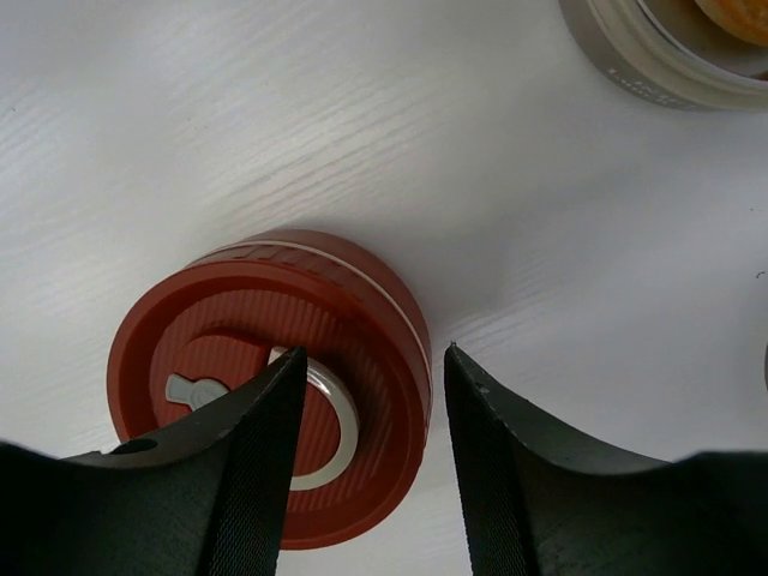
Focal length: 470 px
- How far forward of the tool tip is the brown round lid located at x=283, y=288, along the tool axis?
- Around 1.7 centimeters
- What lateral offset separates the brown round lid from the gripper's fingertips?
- 2.8 centimeters to the left
